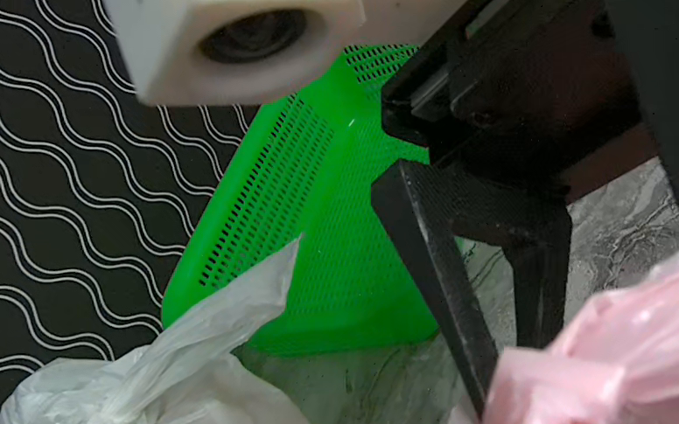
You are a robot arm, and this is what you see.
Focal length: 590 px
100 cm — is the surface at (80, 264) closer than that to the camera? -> Yes.
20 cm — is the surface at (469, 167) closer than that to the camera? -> Yes.
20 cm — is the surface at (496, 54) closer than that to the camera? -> Yes.
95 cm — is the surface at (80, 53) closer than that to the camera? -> Yes.
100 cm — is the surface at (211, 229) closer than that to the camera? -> Yes.
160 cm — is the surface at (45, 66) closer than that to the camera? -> Yes.
